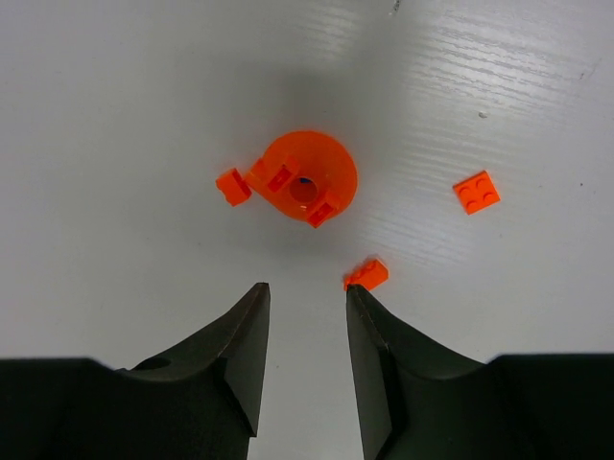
(1) How far into the scene is point [405, 29], counting from the camera?
Solution: 146 mm
(2) does point [488, 97] sit closer to the lens than the small orange brick located at [366, 275] does
True or false?
Solution: true
(3) Which sits closer to the camera, point [160, 249] or the orange square plate located at [476, 192], in this frame?
Solution: the orange square plate located at [476, 192]
(4) At what distance from the camera does the tiny orange brick located at [229, 186] appear?
Solution: 185 mm
(5) Depth of the white table located at [143, 96] from the viewer?
Solution: 174 mm
(6) Which of point [519, 239] and point [414, 57] is at the greater distance from the camera?
Solution: point [519, 239]
(7) Depth of point [469, 290] from the viewer?
Solution: 204 mm
